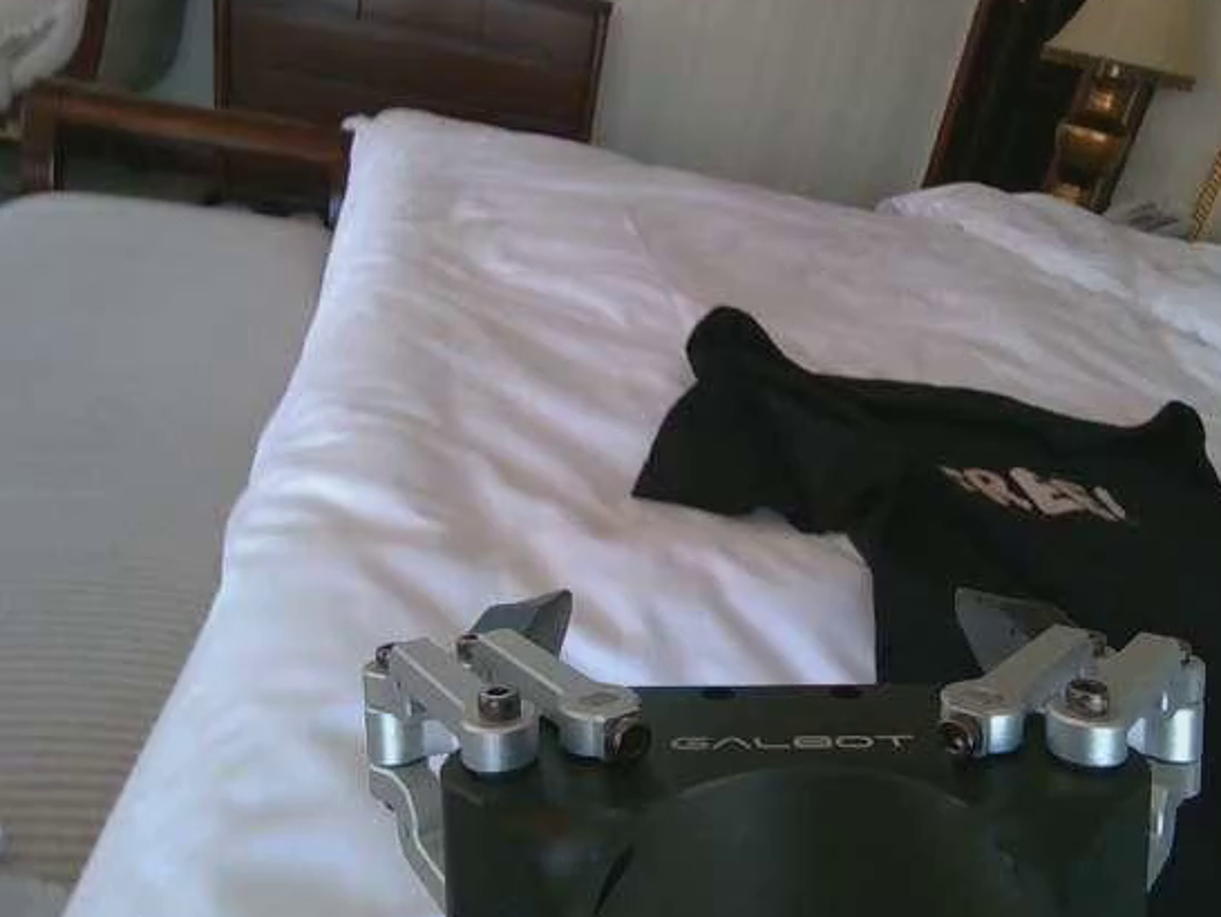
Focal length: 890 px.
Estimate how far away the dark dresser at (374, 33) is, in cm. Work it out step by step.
Real size ≈ 114.4 cm
Endpoints: (215, 9), (600, 68)
Apparent size = √((600 − 215)² + (68 − 9)²) = 389 px
Distance from the camera = focal length × real size ÷ apparent size = 890 × 114.4 ÷ 389 = 261.7 cm
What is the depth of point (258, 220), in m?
1.383
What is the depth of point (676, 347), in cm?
75.8
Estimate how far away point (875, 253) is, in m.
1.262
